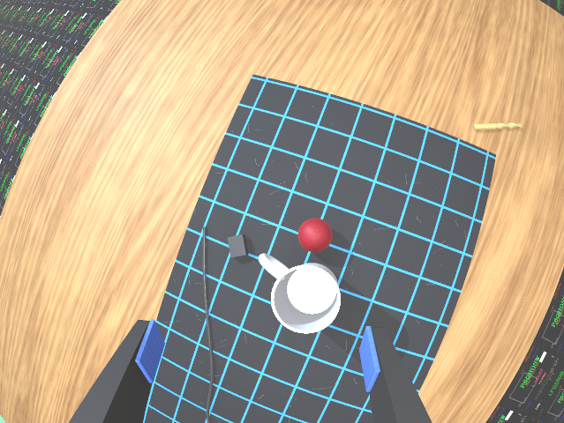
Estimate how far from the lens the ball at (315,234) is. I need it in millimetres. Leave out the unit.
365
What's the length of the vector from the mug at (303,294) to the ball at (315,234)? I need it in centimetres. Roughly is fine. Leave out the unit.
9
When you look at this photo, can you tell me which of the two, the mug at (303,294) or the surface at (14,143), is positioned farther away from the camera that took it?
surface at (14,143)
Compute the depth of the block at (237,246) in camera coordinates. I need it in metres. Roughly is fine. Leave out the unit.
0.41
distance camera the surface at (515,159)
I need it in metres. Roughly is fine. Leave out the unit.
0.37
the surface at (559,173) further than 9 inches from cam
yes
